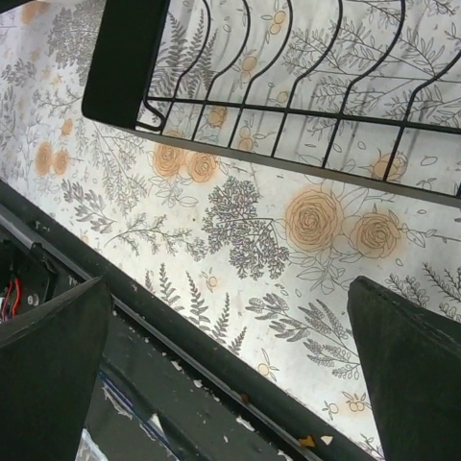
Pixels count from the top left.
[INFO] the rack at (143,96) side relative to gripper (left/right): left
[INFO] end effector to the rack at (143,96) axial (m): 0.217
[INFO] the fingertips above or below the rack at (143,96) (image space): below
